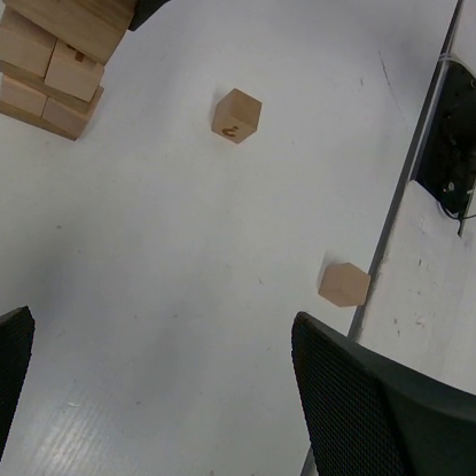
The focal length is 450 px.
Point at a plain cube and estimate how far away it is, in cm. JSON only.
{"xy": [76, 75], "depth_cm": 26.1}
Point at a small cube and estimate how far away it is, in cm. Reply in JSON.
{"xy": [239, 109], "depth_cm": 37.8}
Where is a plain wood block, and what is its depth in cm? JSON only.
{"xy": [24, 46], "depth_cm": 25.0}
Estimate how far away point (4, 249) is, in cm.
31.0
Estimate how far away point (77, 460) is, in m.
0.310
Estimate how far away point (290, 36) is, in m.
0.458
